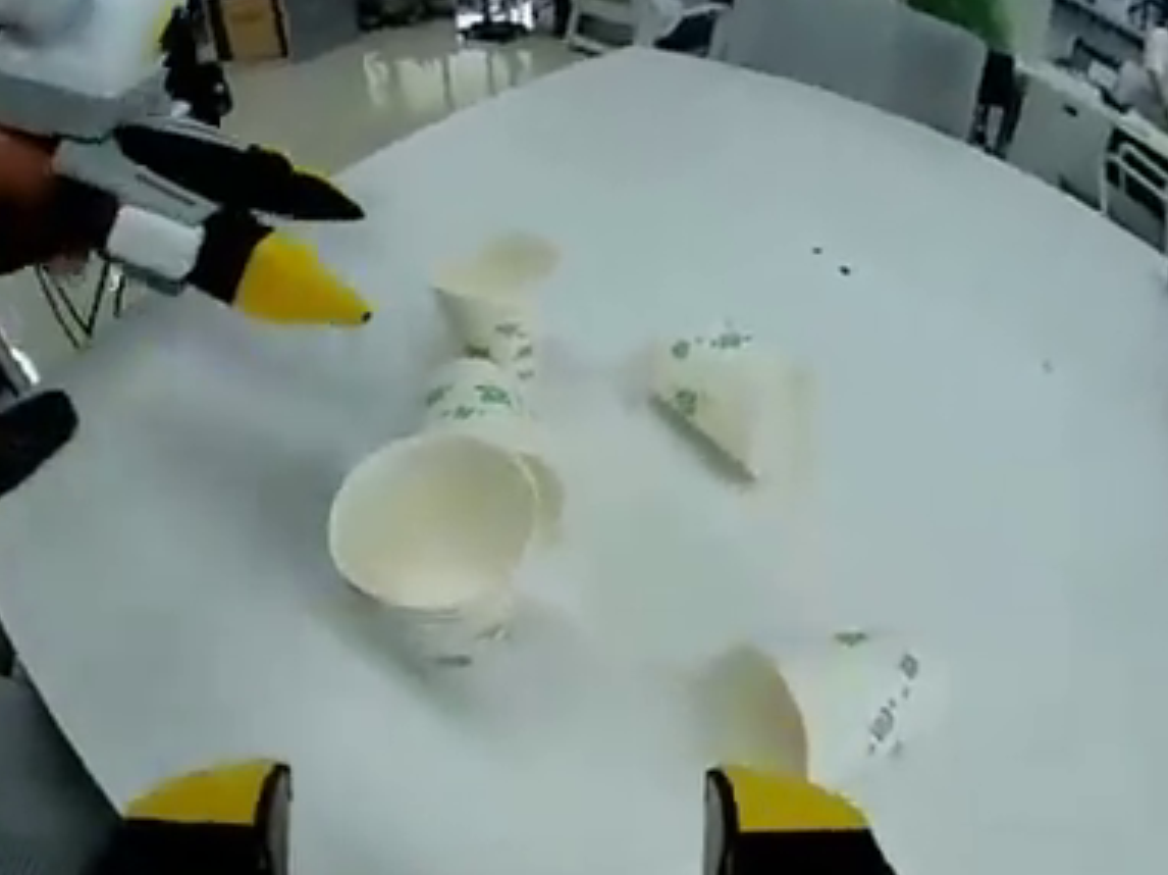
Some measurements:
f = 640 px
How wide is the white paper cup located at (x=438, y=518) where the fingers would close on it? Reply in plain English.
Approximately 70 mm.

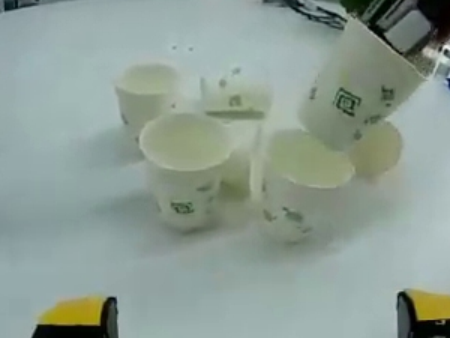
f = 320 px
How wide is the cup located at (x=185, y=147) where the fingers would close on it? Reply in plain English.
Approximately 59 mm.

